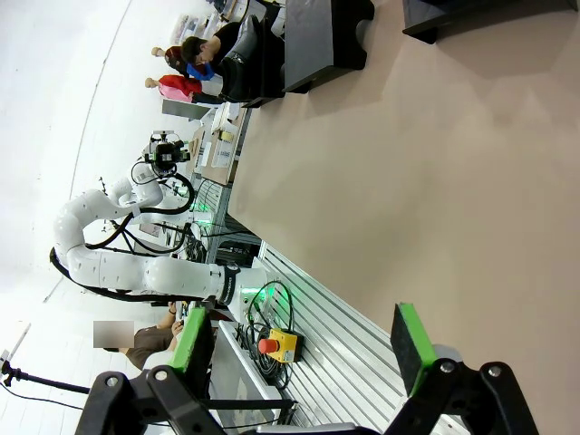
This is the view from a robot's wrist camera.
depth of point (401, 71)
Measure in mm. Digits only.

434

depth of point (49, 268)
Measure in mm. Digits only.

4278

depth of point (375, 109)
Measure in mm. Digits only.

480

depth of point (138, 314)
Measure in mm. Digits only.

4256

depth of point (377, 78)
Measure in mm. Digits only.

485

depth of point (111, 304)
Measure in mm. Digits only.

4288

